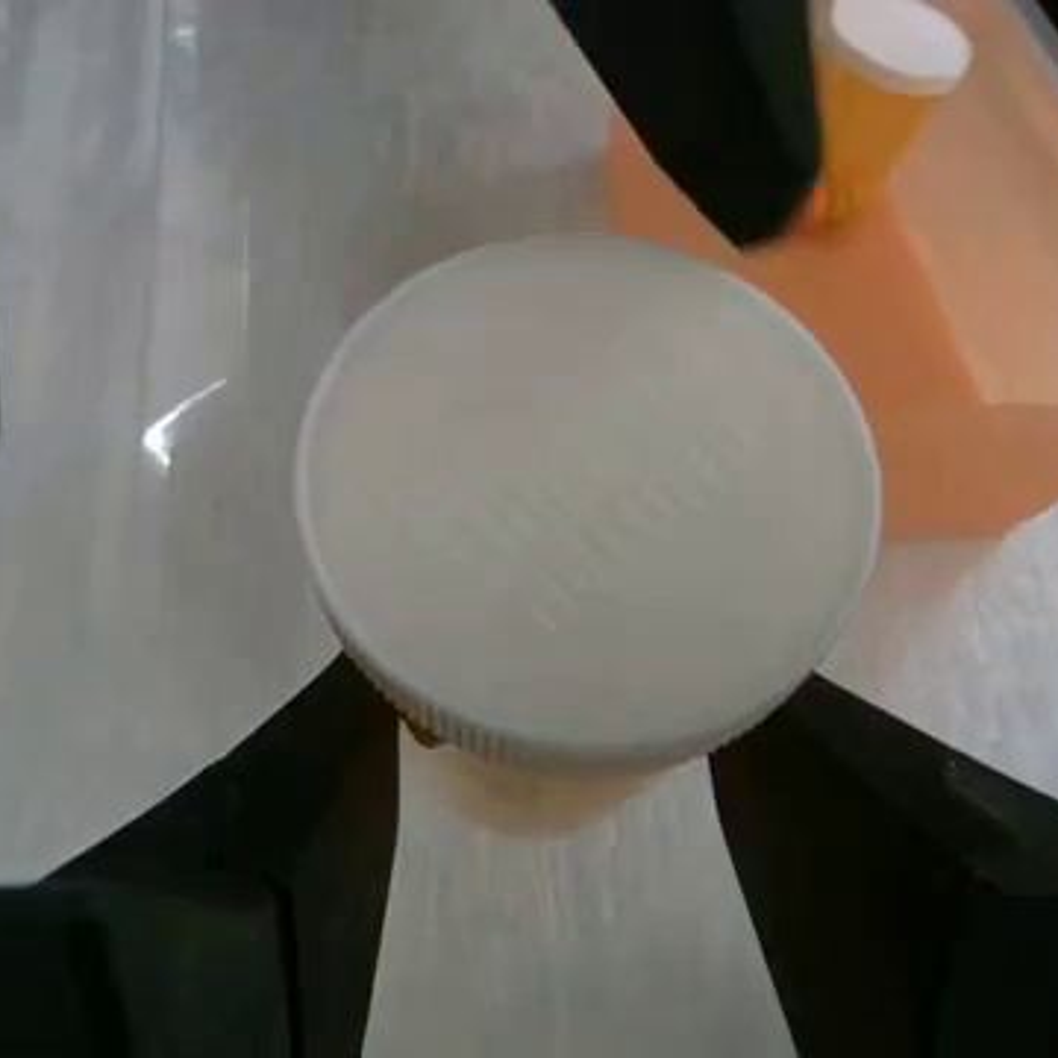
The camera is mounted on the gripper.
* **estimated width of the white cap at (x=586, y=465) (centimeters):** 4
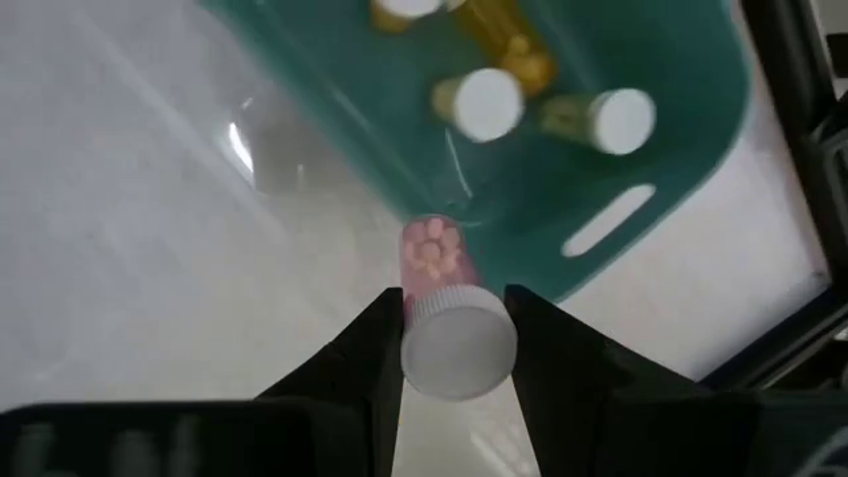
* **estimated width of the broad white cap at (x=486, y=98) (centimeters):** 3
